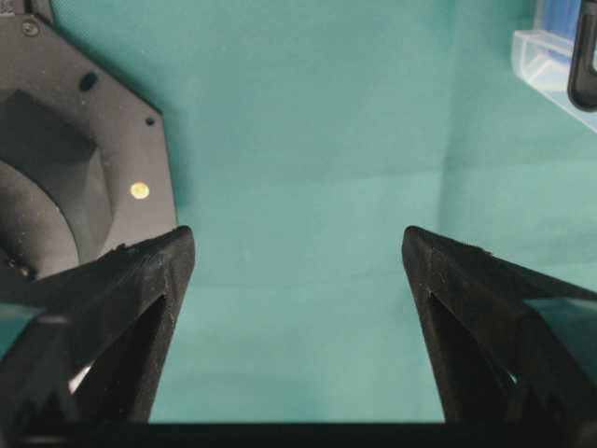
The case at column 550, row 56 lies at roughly 33 centimetres from the camera.
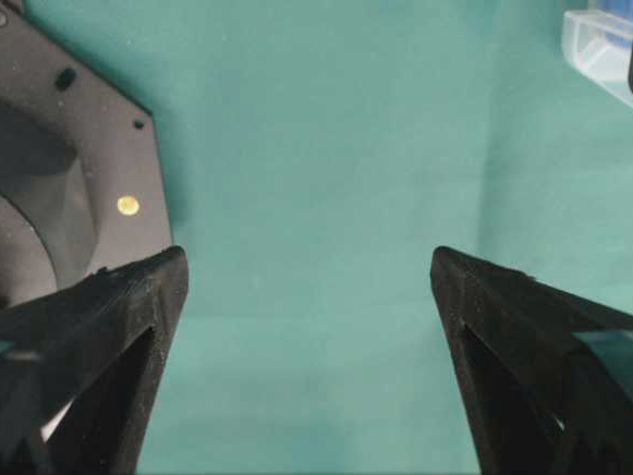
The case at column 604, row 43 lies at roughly 33 centimetres from the camera.
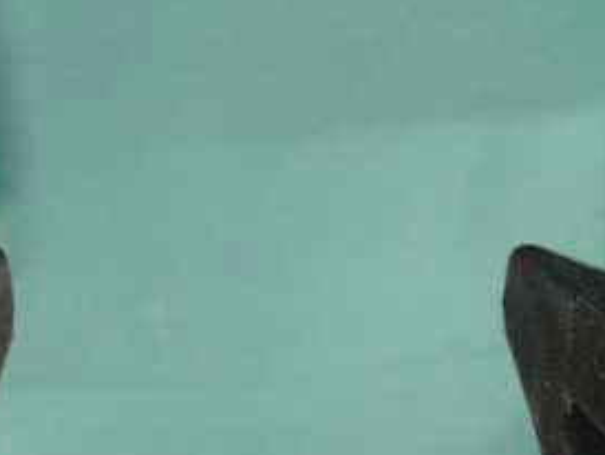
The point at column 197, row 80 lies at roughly 38 centimetres from the camera.
